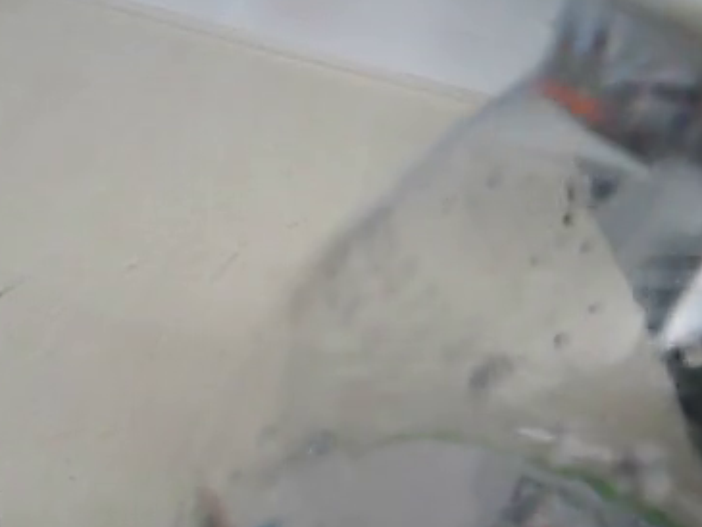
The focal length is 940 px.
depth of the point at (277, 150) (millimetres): 546
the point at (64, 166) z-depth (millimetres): 471
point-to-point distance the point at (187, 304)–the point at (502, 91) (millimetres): 425
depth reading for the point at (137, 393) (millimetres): 334
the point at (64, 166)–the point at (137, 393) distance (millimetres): 178
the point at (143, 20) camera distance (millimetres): 693
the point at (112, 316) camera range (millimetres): 371
